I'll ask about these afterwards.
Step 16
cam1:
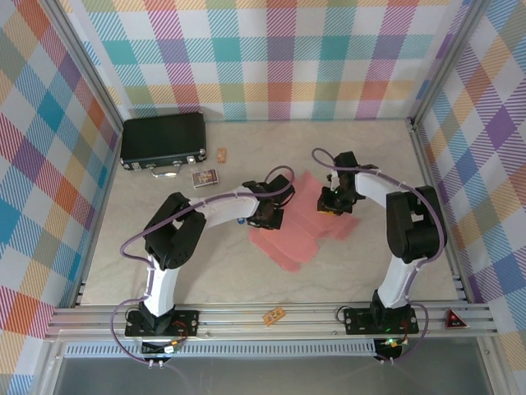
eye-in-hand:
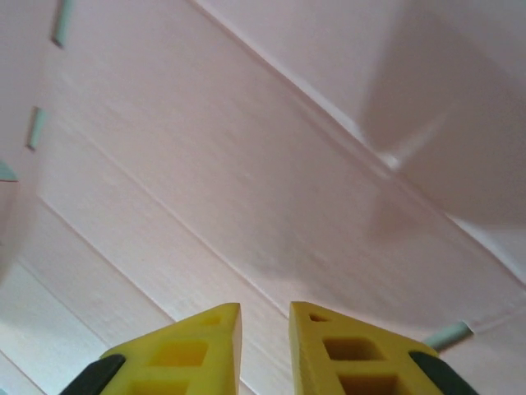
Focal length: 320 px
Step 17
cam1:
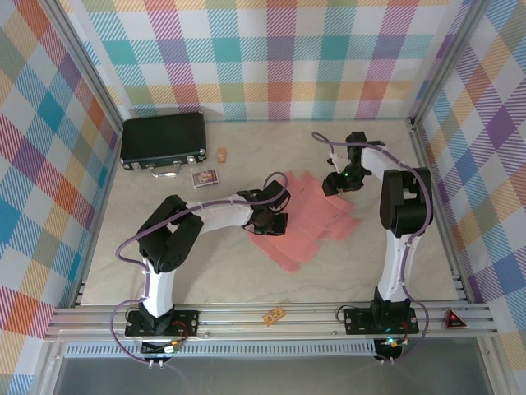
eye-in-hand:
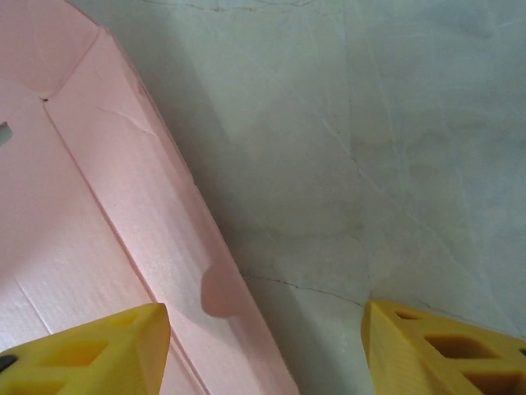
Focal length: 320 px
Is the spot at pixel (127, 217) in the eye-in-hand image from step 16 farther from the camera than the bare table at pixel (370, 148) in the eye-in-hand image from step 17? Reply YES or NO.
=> YES
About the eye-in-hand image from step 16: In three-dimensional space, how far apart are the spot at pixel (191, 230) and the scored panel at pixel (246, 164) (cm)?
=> 3.3 cm
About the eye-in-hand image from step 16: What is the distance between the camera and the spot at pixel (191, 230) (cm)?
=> 11.1 cm
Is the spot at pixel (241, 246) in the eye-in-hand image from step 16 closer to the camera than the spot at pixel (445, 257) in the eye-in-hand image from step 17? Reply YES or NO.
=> NO
